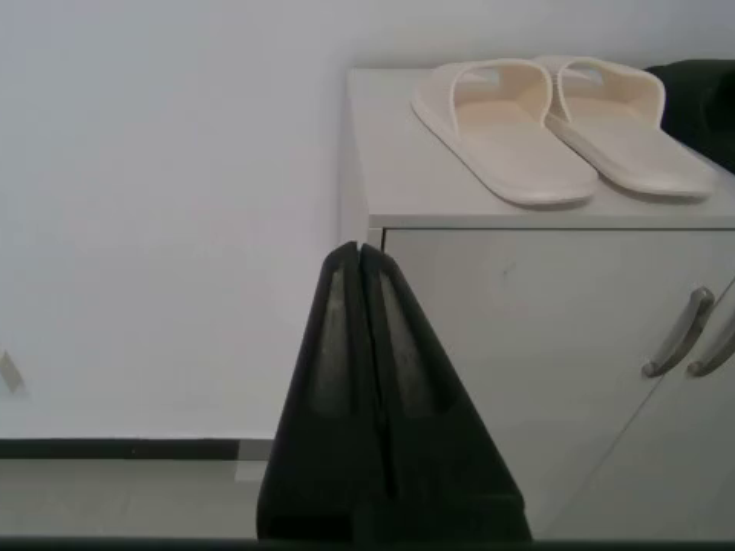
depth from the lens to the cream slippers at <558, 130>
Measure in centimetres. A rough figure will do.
33 centimetres.
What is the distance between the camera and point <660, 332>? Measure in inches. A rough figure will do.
13 inches.
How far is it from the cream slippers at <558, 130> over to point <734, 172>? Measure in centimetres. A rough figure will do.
10 centimetres.
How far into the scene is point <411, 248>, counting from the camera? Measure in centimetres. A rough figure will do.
26 centimetres.
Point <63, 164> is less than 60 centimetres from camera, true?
Yep.
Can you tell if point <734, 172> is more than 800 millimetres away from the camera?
Nope.
